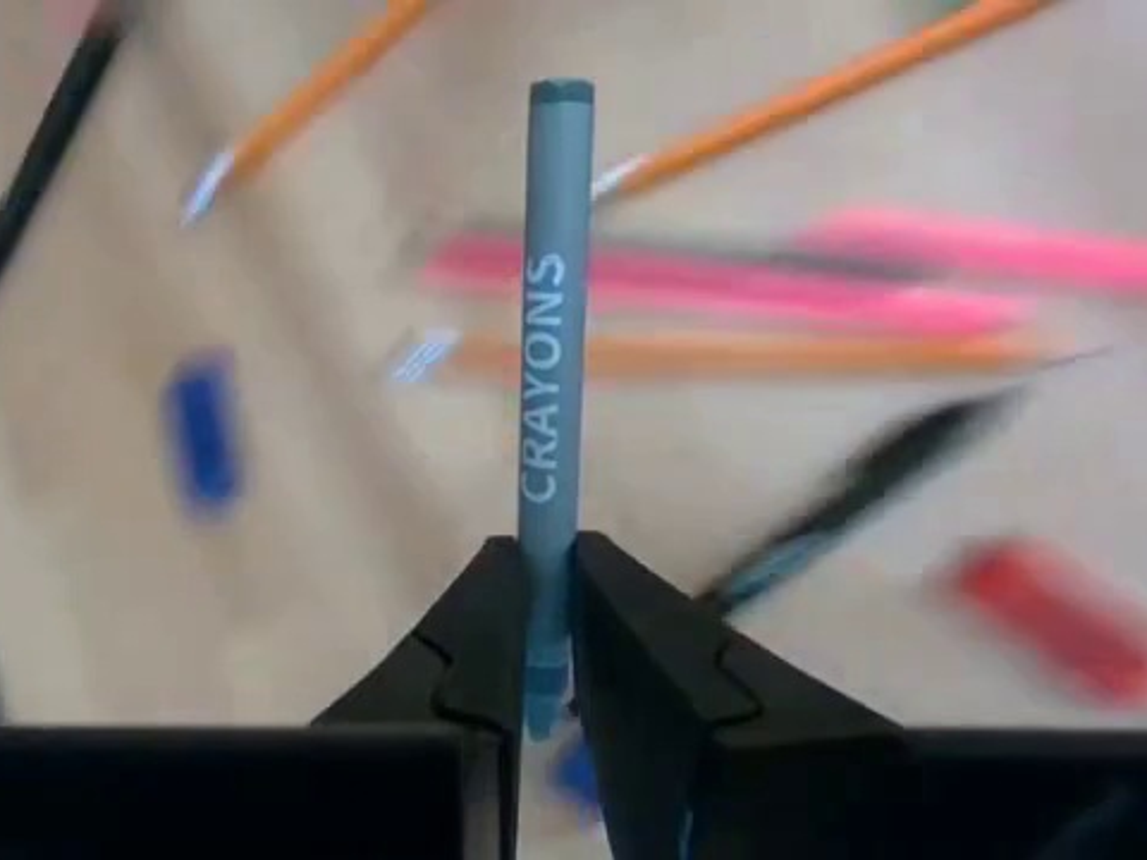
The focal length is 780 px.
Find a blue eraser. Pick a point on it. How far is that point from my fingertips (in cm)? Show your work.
Where the fingertips would meet: at (541, 567), depth ≈ 10.9 cm
Blue eraser: at (201, 392), depth ≈ 26.9 cm
Ahead = object depth − fingertip depth = 26.9 − 10.9 = 16.0 cm
Right of the fingertips ≈ -10.3 cm
Down from the fingertips ≈ -3.3 cm
Distance = √(ahead² + right² + down²) = √(16.0² + (-10.3)² + (-3.3)²) = 19.3 cm
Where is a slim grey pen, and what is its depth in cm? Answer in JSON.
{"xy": [562, 108], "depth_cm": 8.3}
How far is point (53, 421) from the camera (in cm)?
28.7
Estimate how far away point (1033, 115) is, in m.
0.21
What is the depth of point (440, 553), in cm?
24.5
